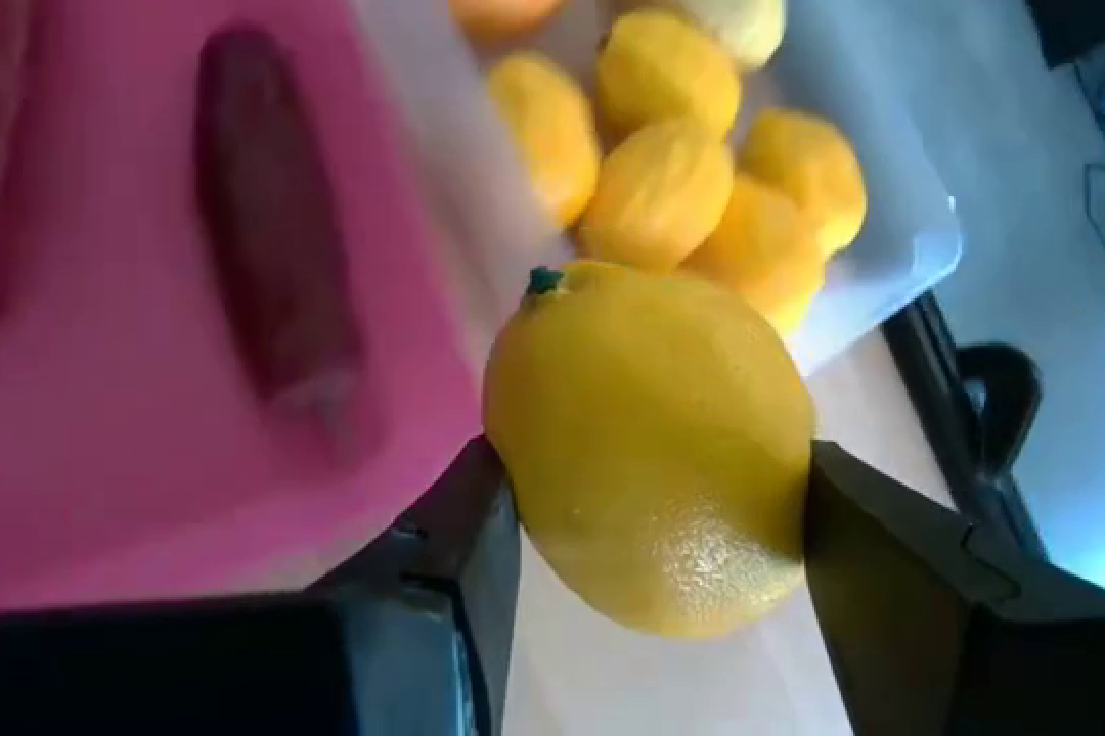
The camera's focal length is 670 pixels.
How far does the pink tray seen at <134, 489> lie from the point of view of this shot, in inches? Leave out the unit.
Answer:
7.5
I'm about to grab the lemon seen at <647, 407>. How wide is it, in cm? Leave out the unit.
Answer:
4.6
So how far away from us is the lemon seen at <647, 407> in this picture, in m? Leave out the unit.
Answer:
0.088
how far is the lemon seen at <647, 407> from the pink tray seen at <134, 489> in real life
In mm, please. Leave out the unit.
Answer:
175
